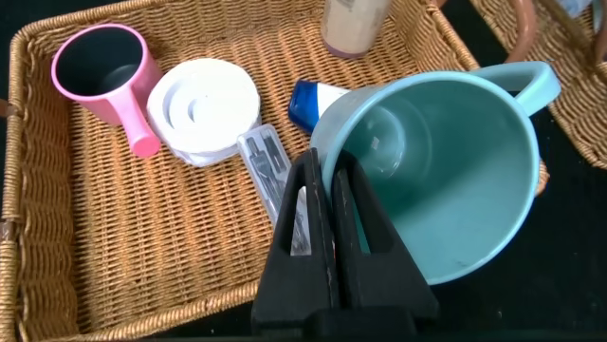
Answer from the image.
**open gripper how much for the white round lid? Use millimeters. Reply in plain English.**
The white round lid measures 101 millimeters across.

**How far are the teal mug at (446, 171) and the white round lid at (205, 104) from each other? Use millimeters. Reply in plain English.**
The segment joining the teal mug and the white round lid has a length of 225 millimeters.

